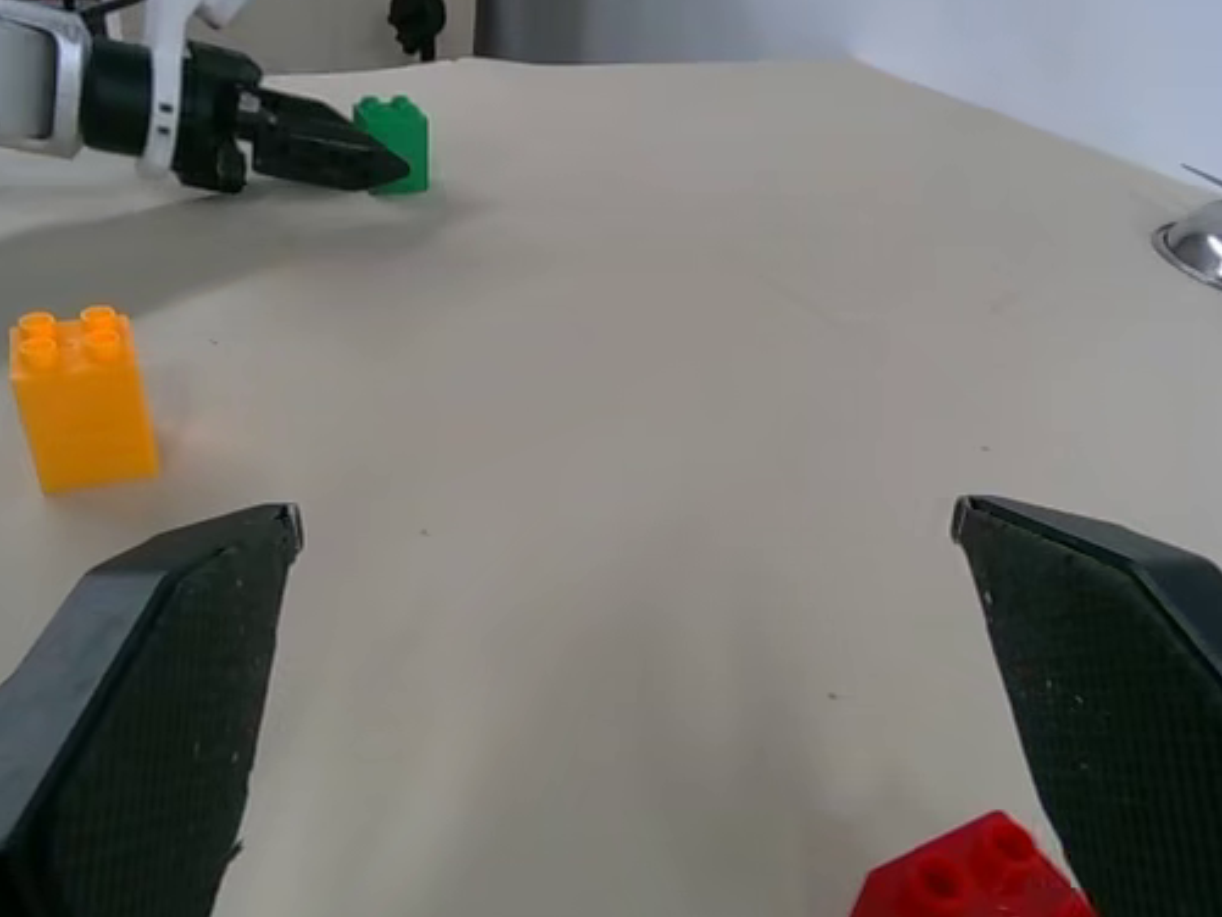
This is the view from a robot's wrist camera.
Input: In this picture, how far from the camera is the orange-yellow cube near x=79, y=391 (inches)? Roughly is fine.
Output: 10 inches.
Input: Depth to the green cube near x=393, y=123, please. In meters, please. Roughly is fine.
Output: 0.47 meters.
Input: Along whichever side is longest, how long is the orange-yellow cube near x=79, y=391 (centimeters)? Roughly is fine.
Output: 5 centimeters.
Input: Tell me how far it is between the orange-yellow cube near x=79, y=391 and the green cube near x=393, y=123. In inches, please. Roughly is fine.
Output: 10 inches.
